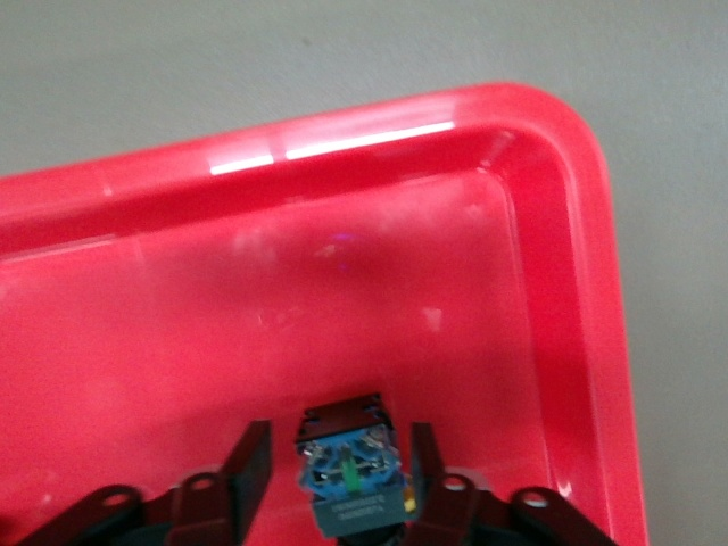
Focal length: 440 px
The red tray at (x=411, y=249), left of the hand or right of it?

right

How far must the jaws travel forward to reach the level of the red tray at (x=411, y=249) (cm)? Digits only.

1.4

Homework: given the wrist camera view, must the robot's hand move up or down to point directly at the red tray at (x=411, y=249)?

up

